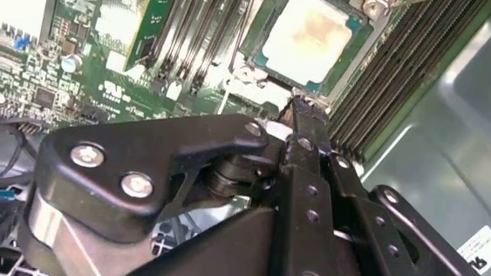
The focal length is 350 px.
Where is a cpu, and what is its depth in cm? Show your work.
Pixel: (307, 39)
Edge pixels: (284, 76), (329, 4)
Apparent span = √((329 − 284)² + (76 − 4)²) = 85 px
Actual span ≈ 4.8 cm
Distance = focal length × actual span ÷ apparent span = 350 × 4.8 ÷ 85 = 19.8 cm
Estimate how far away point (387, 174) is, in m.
0.240
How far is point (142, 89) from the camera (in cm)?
22.4
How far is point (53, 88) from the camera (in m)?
0.221
